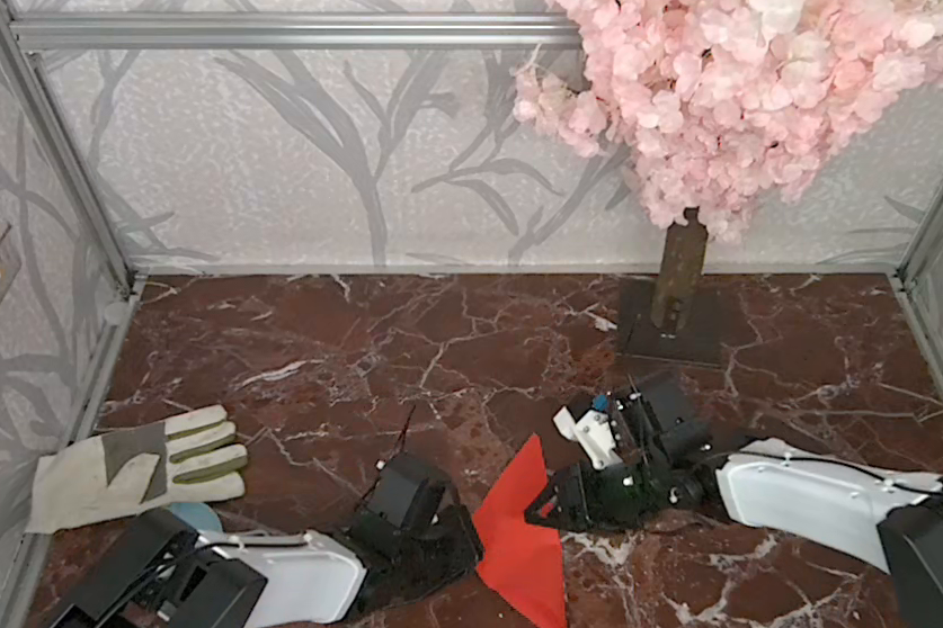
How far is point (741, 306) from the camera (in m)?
1.196
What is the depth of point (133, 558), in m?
0.504
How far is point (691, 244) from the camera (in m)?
1.028
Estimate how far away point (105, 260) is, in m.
1.223
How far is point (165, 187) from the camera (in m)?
1.159
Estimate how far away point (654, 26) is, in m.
0.748
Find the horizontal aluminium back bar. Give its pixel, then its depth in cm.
(41, 33), 95.4 cm
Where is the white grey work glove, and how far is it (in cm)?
(194, 457), 101.9 cm
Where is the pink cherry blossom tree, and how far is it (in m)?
(746, 24), 0.610 m
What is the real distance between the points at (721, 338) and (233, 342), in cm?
68.0
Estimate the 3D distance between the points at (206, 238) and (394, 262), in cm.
28.0
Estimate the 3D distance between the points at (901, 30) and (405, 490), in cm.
56.6
